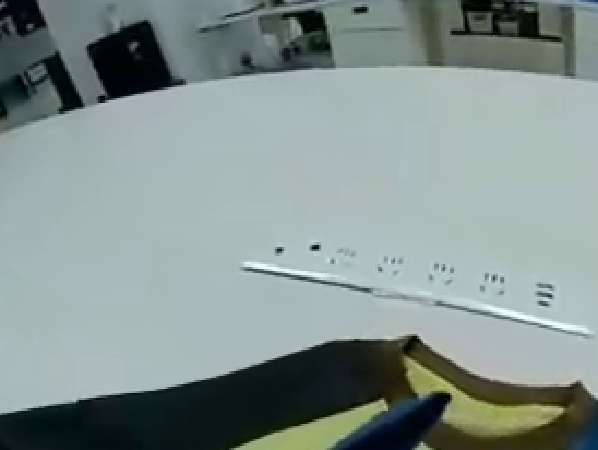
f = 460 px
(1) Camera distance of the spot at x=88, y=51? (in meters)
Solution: 2.38 m
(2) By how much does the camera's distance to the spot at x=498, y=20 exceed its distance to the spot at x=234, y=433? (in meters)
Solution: 3.66 m
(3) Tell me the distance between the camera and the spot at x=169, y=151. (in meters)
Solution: 0.72 m
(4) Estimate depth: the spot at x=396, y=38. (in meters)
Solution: 2.02 m
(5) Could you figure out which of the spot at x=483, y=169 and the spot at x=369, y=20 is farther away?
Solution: The spot at x=369, y=20
